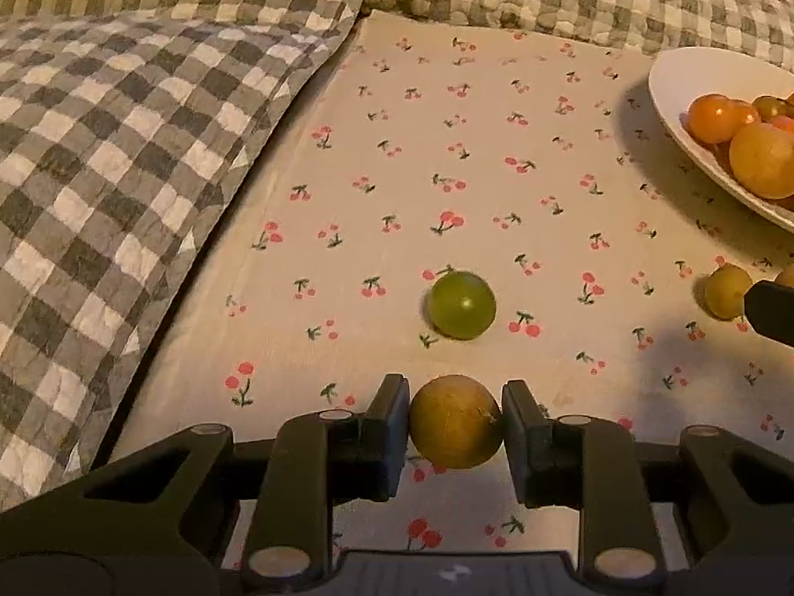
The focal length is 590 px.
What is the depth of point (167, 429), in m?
0.193
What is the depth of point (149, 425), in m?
0.193
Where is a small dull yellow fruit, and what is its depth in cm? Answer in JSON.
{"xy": [727, 284], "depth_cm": 26.1}
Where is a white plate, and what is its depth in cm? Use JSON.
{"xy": [683, 75], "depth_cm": 37.0}
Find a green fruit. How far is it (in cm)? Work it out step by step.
Position in the image: (460, 299)
Edge pixels: (428, 305), (496, 305)
Span in pixels = 496 - 428 = 68 px
Actual span ≈ 2.7 cm
Distance from the camera = focal length · actual span / span in pixels = 590 · 2.7 / 68 = 23.4 cm
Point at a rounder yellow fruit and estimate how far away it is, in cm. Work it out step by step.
Position in the image: (456, 416)
Edge pixels: (455, 375), (455, 468)
Span in pixels = 468 - 375 = 93 px
Actual span ≈ 2.4 cm
Distance from the camera = focal length · actual span / span in pixels = 590 · 2.4 / 93 = 15.2 cm
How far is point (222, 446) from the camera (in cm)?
8.8
